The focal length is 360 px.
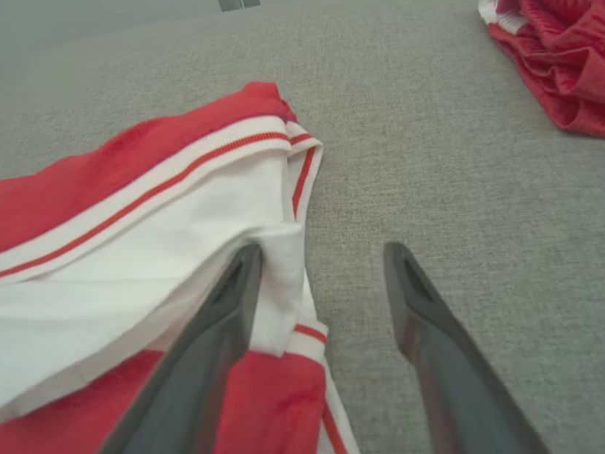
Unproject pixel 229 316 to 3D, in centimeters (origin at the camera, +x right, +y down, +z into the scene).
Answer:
(-1.7, 2.0, 8.3)

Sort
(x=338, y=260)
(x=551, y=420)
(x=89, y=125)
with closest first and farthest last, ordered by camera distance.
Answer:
1. (x=551, y=420)
2. (x=338, y=260)
3. (x=89, y=125)

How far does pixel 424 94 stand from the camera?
0.196m

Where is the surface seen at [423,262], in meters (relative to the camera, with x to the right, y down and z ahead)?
(0.046, 0.014, 0.138)

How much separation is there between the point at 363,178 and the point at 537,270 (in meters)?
0.079

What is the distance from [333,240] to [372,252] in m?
0.017

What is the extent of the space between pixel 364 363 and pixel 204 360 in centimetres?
6.7

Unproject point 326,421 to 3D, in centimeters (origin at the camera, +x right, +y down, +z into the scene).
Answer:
(0.8, 6.1, 11.2)

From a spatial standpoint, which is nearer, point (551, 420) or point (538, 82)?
point (551, 420)

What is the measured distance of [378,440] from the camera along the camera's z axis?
0.109m

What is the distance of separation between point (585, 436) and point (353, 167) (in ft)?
0.420

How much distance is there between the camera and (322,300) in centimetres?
13.7

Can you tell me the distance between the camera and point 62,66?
312 millimetres

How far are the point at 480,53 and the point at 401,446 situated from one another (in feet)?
0.707

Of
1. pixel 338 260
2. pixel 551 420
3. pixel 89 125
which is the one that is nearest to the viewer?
pixel 551 420

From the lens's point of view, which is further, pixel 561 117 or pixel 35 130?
pixel 35 130

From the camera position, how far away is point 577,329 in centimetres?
11.5

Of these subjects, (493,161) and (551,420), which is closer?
(551,420)

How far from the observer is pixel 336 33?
0.257 metres

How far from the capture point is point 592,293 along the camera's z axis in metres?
0.120

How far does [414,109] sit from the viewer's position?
0.190 metres

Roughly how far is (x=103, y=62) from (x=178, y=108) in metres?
0.128

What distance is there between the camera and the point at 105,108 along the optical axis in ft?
0.810
